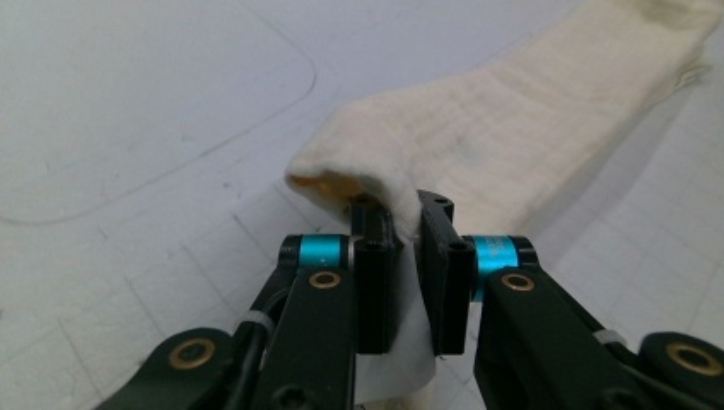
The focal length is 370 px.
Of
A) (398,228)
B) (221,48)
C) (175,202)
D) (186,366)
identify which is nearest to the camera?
(186,366)

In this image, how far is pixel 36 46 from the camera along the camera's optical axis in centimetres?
17.3

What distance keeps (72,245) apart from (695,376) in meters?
0.162

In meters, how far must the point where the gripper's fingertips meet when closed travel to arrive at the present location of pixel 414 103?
0.057

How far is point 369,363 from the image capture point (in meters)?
0.082

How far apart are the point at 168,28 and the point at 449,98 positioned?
0.151m

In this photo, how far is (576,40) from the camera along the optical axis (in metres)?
0.206

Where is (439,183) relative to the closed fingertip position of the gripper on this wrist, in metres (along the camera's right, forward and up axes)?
(0.017, 0.014, 0.015)

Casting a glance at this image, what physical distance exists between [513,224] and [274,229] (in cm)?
8.3

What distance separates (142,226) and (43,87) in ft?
0.291

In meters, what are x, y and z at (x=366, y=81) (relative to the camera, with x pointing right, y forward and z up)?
(0.002, 0.190, 0.063)

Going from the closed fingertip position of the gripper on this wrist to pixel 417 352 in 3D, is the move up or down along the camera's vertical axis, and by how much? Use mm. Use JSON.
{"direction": "down", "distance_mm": 26}

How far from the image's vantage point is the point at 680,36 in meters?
0.222

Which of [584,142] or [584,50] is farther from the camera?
[584,50]

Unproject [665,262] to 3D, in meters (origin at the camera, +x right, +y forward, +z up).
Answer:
(0.125, 0.152, -0.024)

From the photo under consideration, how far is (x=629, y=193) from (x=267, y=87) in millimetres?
177

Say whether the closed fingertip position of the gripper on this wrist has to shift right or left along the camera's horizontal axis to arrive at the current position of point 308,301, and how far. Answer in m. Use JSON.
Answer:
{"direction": "left", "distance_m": 0.019}

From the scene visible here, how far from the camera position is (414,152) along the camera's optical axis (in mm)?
129

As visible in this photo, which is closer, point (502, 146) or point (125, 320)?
point (125, 320)

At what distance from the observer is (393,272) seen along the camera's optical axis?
0.280 feet

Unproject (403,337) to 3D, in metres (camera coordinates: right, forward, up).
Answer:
(0.009, 0.083, -0.030)

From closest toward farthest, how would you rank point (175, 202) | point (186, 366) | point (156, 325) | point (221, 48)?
point (186, 366) → point (156, 325) → point (175, 202) → point (221, 48)

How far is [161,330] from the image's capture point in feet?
0.373

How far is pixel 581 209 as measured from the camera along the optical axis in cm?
16.2

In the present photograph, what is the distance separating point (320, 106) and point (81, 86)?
0.348ft

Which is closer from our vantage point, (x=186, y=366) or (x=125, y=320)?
(x=186, y=366)

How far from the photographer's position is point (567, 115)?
167mm
